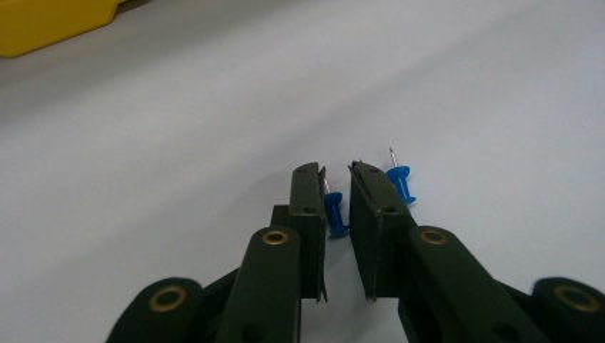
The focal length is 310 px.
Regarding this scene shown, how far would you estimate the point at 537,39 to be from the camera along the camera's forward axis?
0.502 ft

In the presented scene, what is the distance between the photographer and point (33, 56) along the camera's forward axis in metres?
0.153

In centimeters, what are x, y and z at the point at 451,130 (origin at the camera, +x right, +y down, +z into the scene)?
(6.2, -1.7, 12.7)

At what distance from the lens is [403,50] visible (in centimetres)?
15.1

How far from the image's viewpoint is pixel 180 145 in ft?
0.413

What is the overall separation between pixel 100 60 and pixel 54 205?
0.251 feet

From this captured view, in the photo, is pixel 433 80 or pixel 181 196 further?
pixel 433 80

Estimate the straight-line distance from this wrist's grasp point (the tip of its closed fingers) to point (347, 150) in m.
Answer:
0.020

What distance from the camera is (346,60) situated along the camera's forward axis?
14.8 centimetres

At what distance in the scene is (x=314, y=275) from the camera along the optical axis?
73 millimetres

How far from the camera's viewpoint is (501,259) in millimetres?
102

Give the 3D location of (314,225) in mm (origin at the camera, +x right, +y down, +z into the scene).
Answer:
(3, 13, 72)

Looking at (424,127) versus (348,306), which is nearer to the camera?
(348,306)

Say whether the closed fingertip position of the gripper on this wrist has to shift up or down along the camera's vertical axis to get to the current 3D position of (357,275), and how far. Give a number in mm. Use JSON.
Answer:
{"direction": "down", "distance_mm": 27}

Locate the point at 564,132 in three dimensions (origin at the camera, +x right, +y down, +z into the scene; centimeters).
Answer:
(10.8, -1.6, 12.6)

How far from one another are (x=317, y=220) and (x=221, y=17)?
0.140 meters

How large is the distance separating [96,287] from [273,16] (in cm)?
14.7

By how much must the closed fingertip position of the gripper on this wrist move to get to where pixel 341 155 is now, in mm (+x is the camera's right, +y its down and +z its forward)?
(5, -13, 10)

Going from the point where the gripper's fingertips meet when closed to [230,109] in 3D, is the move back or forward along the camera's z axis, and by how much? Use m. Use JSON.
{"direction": "forward", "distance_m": 0.022}

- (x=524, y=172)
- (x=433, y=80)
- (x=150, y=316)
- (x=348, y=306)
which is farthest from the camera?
(x=433, y=80)

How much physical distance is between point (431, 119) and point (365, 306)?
0.081 m

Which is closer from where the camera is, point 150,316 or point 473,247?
point 150,316

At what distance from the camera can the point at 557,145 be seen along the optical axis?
4.85 inches

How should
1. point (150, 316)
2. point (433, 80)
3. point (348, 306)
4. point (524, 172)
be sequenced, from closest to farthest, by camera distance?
point (150, 316)
point (348, 306)
point (524, 172)
point (433, 80)

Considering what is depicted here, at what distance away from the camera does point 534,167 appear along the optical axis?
0.388 ft

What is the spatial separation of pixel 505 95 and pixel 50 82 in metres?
0.209

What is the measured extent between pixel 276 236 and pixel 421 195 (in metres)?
0.067
